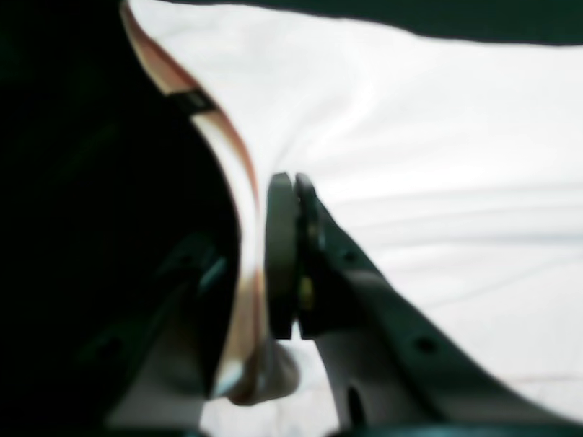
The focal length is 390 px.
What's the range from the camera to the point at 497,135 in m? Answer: 0.207
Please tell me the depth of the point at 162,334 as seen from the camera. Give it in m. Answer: 0.066
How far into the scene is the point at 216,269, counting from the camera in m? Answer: 0.088
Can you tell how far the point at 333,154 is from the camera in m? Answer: 0.180
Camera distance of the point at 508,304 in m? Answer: 0.204
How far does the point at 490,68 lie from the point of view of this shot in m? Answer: 0.216
